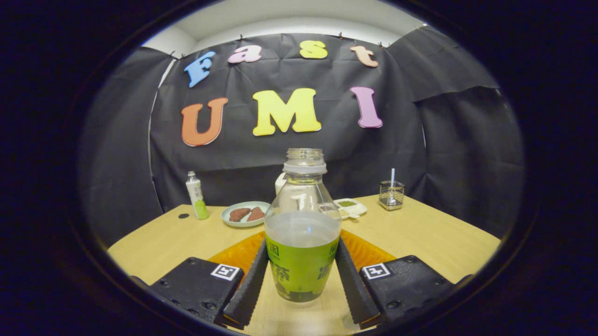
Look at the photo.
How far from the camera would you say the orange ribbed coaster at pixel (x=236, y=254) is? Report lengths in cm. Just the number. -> 8.9
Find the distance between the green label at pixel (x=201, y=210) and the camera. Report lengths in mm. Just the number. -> 459
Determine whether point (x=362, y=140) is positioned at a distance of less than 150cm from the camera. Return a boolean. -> true
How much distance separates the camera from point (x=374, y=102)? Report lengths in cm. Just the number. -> 71.2
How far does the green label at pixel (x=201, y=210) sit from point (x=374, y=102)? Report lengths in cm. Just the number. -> 105.1
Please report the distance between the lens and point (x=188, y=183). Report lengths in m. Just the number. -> 0.432
